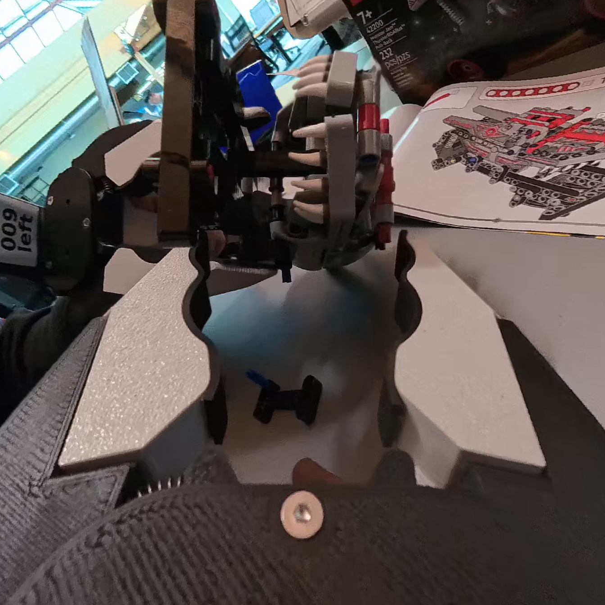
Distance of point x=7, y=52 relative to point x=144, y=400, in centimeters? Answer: The actual distance between point x=144, y=400 and point x=7, y=52 is close to 694.2 centimeters.
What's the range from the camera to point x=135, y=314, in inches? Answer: Point x=135, y=314 appears at a camera distance of 3.5 inches.
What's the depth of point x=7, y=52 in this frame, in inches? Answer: Point x=7, y=52 has a depth from the camera of 179.7 inches.
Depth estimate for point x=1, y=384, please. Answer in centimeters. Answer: The depth of point x=1, y=384 is 35.0 centimeters.
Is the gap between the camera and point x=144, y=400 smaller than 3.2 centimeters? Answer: No
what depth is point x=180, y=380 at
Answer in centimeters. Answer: The depth of point x=180, y=380 is 7.5 centimeters.
